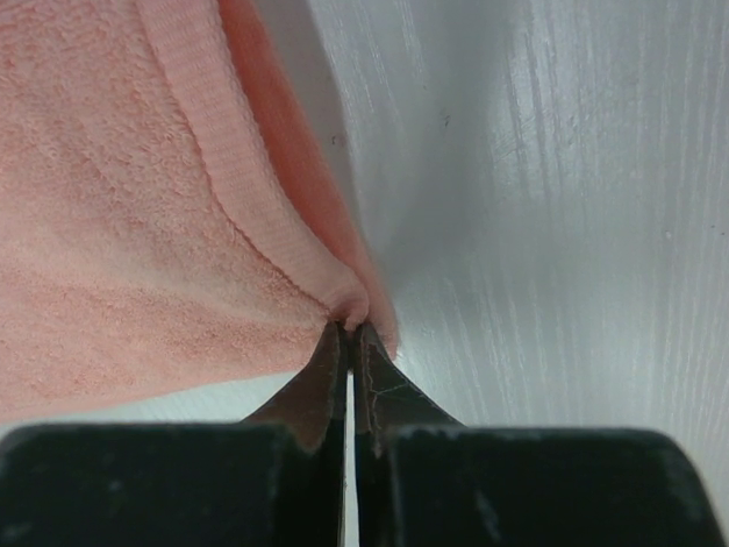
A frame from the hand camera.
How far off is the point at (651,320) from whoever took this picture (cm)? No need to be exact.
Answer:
It's 14 centimetres away.
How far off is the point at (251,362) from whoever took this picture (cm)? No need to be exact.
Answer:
Roughly 16 centimetres.
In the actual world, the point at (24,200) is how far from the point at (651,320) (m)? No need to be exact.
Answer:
It's about 0.17 metres.
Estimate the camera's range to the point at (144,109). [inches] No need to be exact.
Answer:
Somewhere near 5 inches.
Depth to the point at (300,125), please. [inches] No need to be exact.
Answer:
The point at (300,125) sits about 5 inches away.
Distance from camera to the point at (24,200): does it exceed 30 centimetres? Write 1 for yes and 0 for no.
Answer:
0
